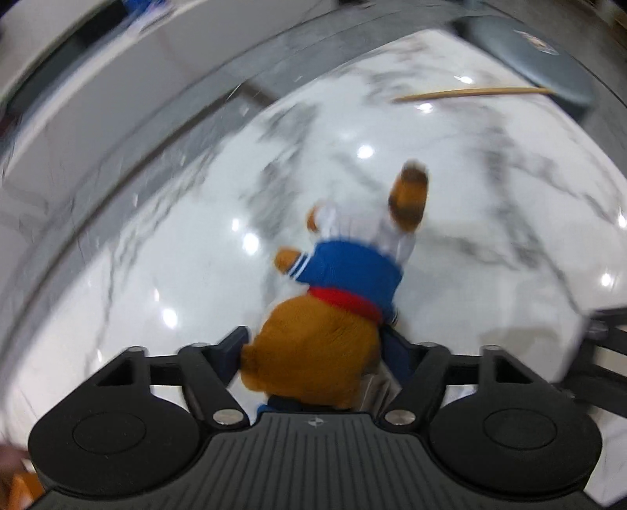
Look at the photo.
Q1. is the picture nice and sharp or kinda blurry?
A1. a bit soft and blurry

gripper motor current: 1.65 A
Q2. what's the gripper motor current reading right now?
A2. 1.65 A

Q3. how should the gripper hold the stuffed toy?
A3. gently around its body, without squeezing too hard

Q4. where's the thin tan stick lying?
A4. it's lying on the marble table, with one end by the grey chair at the far edge.

Q5. depth from camera for the plush bear at pixel (325, 314)
A5. 115 mm

